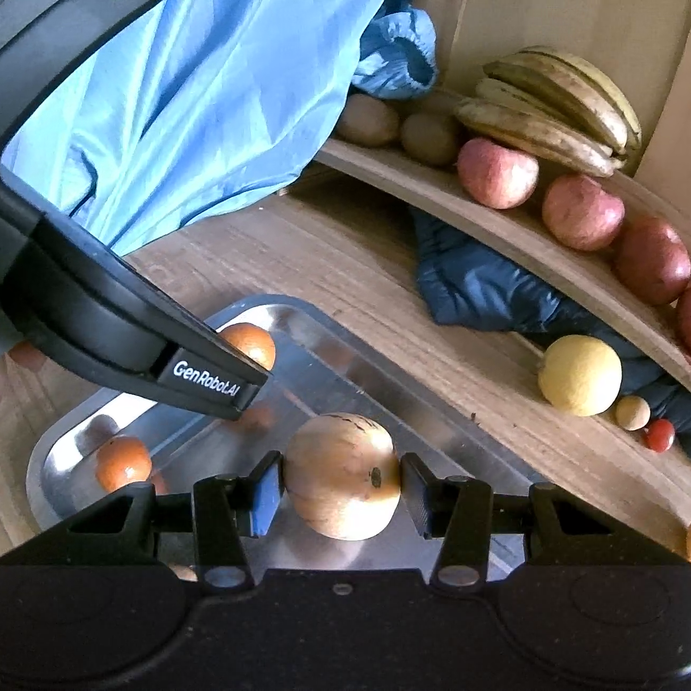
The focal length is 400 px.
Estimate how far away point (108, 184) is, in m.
0.220
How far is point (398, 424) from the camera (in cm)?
22.4
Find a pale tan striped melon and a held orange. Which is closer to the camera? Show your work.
Pale tan striped melon: at (342, 475), depth ≈ 12.5 cm
Held orange: at (253, 343), depth ≈ 18.7 cm
Compare the depths: 12.5 < 18.7
Answer: pale tan striped melon
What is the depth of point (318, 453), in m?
0.129
